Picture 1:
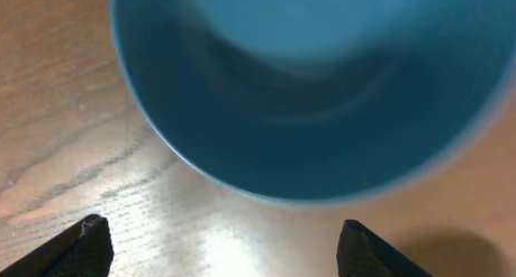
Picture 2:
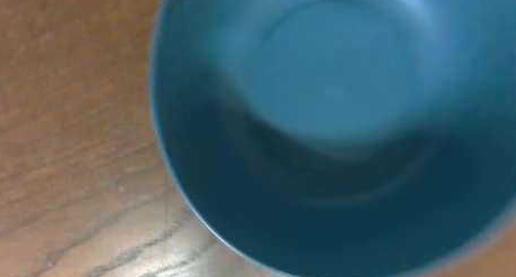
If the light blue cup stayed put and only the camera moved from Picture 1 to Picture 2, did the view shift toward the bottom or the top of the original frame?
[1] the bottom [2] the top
[2]
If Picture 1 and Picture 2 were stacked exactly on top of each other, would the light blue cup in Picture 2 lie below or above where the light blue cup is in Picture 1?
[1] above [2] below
[2]
